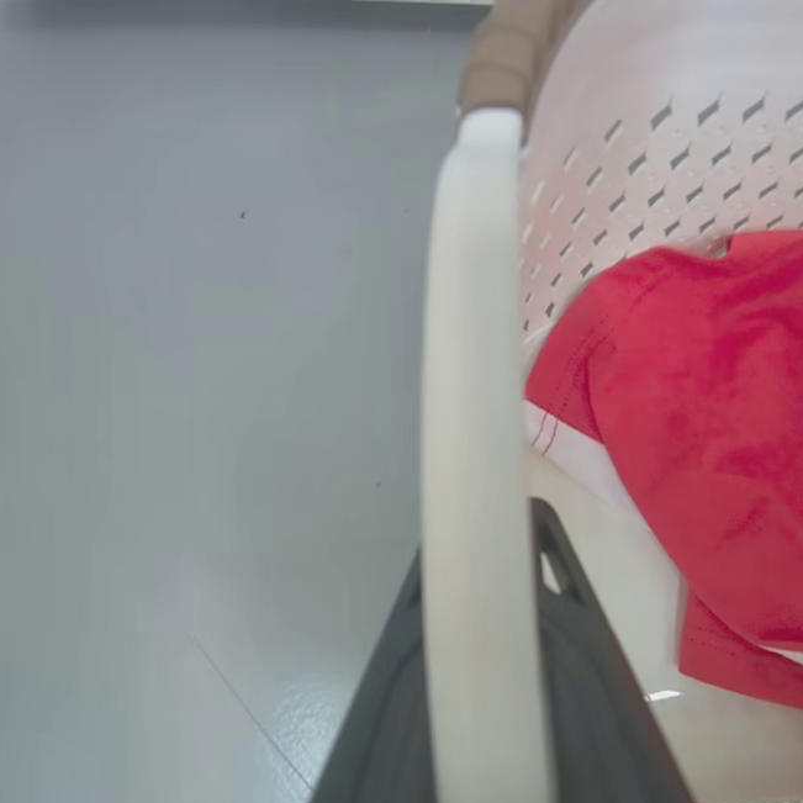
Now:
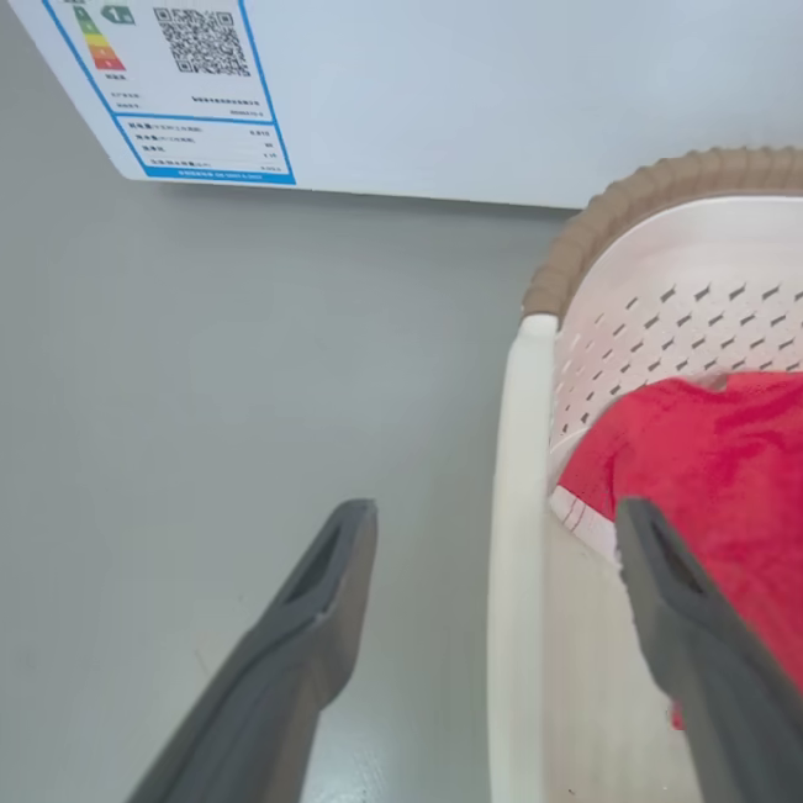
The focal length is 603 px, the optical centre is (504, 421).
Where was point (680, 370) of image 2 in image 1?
[668, 235]
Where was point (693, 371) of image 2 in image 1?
[685, 236]
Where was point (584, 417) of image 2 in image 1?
[548, 309]
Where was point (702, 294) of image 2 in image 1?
[707, 114]
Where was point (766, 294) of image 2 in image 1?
[787, 111]
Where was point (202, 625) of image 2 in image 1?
[91, 609]
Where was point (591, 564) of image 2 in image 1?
[568, 490]
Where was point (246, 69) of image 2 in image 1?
out of view
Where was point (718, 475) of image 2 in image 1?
[717, 369]
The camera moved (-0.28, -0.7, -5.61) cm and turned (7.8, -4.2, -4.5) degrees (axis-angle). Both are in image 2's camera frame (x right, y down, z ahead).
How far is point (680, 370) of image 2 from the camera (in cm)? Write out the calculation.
Same point in image 1: (668, 235)
Lens distortion: small
Without the rotation = (668, 235) rotated by (-7.8, 4.2, 4.5) degrees = (722, 333)
Shift in x = 722 − 680 = 42 px
Pixels from centre = 722 − 504 = 218 px
Depth = (focal length × move right − pixels from centre × move ahead) / shift = (603 × (-0.28) − 218 × (-5.61)) / 42 = (-168.84 − (-1222.98)) / 42 = 1054.14 / 42 = 25.1 cm
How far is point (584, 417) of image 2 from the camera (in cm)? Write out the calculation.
Same point in image 1: (548, 309)
Lens distortion: small
Without the rotation = (548, 309) rotated by (-7.8, 4.2, 4.5) degrees = (597, 397)
Shift in y = 397 − 417 = -20 px
Pixels from centre = 397 − 421 = -24 px
Depth = (focal length × move down − pixels from centre × move ahead) / shift = (603 × (-0.7) − (-24) × (-5.61)) / (-20) = (-422.1 − 134.64) / (-20) = -556.74 / (-20) = 27.8 cm
